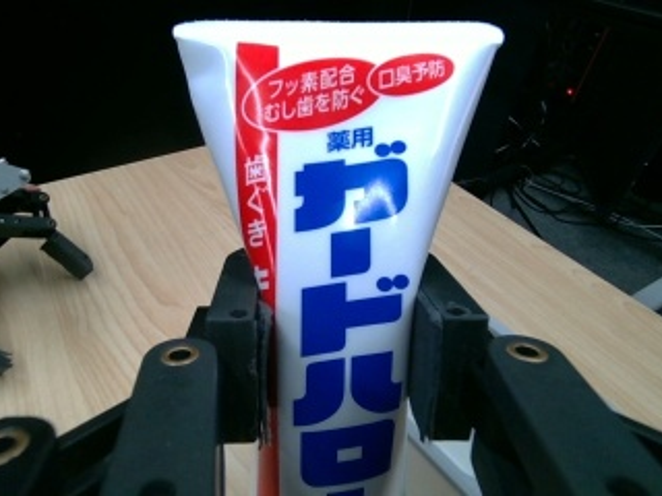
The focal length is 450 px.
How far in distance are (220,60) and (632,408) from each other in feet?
1.226

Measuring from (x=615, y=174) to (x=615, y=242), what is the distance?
0.251m

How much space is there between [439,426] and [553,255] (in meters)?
0.422

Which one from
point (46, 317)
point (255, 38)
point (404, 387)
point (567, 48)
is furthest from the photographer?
point (567, 48)

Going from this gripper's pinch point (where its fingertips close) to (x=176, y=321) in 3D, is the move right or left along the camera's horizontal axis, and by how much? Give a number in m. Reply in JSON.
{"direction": "left", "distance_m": 0.115}

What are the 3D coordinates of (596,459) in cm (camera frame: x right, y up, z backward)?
(2.9, -2.4, -5.3)

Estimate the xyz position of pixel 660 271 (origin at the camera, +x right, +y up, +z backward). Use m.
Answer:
(1.080, -0.079, -1.573)

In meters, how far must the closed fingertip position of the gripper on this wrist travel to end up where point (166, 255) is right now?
0.305

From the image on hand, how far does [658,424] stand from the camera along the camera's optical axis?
12.74 inches

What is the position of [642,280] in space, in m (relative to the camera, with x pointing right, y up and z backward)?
(0.995, -0.103, -1.531)

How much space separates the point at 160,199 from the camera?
44.0 centimetres

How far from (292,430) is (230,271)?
0.034 meters

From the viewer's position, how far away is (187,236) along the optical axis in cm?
40.4

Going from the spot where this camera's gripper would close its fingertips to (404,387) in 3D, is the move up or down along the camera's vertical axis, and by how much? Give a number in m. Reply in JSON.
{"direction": "down", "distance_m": 0.019}

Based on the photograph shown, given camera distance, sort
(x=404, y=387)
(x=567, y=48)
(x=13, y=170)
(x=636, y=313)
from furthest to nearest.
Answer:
(x=567, y=48) → (x=636, y=313) → (x=13, y=170) → (x=404, y=387)

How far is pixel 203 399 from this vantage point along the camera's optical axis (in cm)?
5.8

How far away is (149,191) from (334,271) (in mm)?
417

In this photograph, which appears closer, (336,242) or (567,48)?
(336,242)

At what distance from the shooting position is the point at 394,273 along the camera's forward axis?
8.2 centimetres

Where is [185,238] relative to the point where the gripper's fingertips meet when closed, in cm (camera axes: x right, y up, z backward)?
(-13.2, 1.7, -28.8)

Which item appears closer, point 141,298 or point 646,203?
point 141,298

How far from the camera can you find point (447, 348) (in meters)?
0.076

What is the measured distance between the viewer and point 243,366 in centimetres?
7.4

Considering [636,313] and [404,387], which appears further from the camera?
[636,313]

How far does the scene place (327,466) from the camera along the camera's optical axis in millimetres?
90

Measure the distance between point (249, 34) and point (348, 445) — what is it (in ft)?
0.252

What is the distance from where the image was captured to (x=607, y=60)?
175.5 cm
